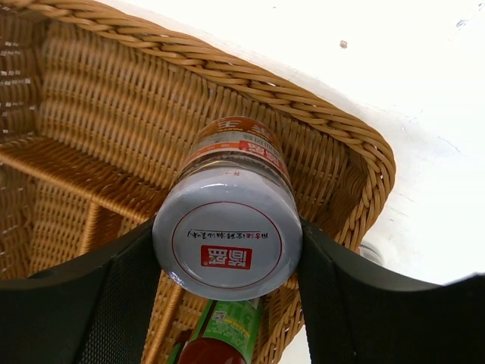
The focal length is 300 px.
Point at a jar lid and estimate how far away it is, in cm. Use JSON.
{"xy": [228, 227], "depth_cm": 11.5}
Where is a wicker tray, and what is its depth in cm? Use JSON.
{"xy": [108, 94], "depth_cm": 24.5}
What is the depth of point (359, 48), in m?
0.21
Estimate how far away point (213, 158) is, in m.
0.13
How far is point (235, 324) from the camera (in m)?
0.23
